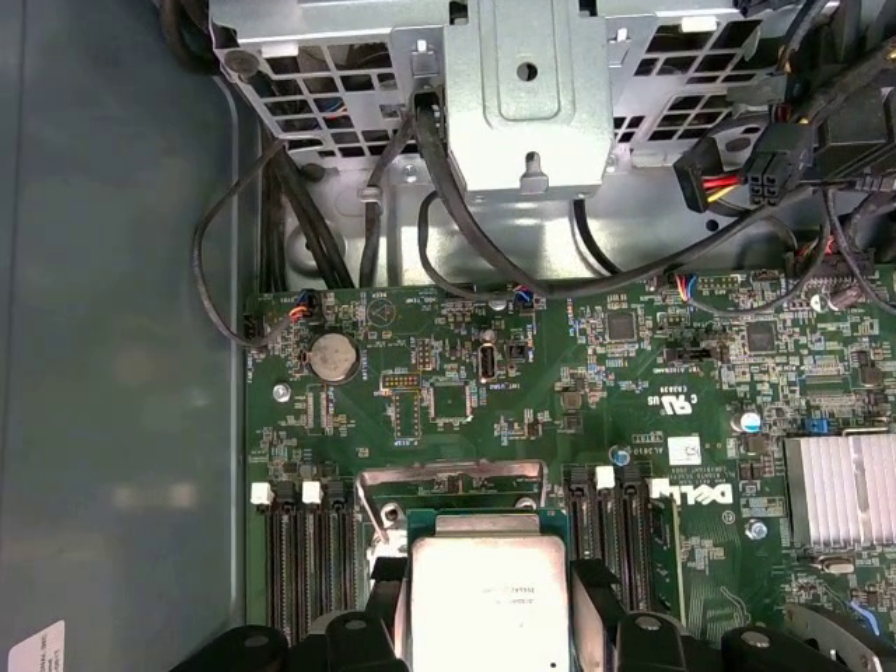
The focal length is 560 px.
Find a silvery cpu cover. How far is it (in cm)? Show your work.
Location: (450, 480)
Edge pixels: (360, 509), (545, 478)
Size in pixels = sqrt((545 - 360)^2 + (509 - 478)^2) = 188 px
True size: about 7.6 cm
Distance = focal length * true size / size in pixels = 560 * 7.6 / 188 = 22.6 cm
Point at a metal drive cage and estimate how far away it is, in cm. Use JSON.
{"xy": [517, 84], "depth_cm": 16.3}
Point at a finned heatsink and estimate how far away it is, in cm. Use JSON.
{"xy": [839, 490], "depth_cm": 21.3}
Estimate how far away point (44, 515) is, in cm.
12.8
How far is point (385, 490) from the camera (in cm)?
22.5
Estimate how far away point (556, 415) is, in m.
0.233
